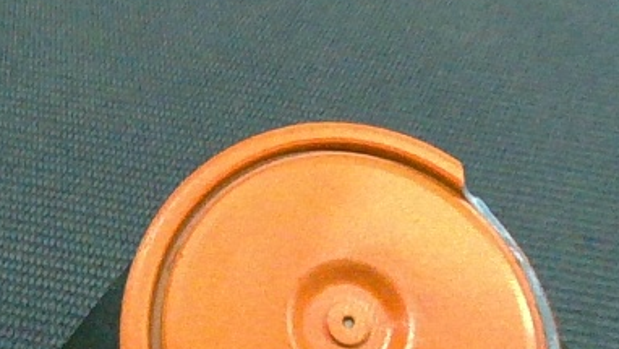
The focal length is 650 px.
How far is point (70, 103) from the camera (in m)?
0.184
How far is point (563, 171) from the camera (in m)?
0.179
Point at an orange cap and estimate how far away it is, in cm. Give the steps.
Position in the image: (339, 331)
Edges: (123, 310), (548, 310)
Apparent span = 548 - 123 = 425 px
Real span ≈ 4.5 cm
Depth = focal length · real span / apparent span = 650 · 4.5 / 425 = 6.9 cm
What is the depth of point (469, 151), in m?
0.182
